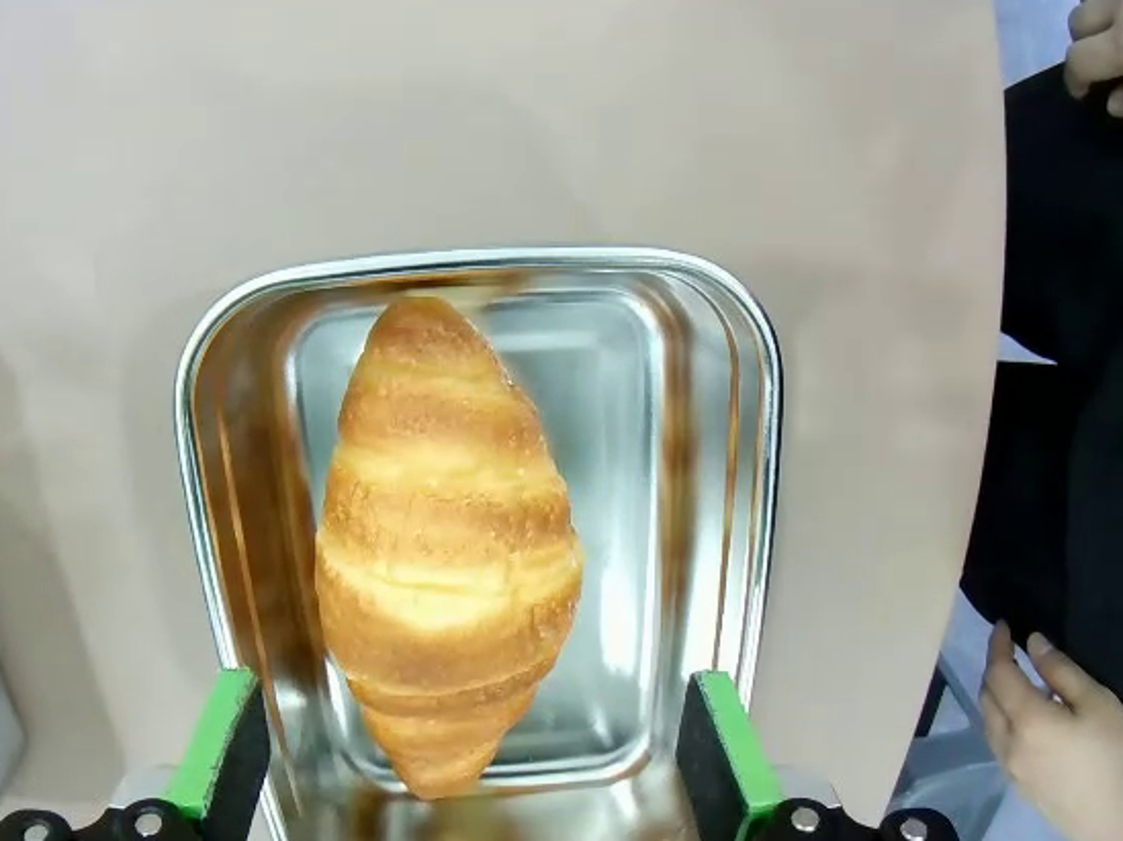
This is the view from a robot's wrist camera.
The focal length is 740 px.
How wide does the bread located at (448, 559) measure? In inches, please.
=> ~2.5 inches.
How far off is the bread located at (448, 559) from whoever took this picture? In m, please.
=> ~0.164 metres.
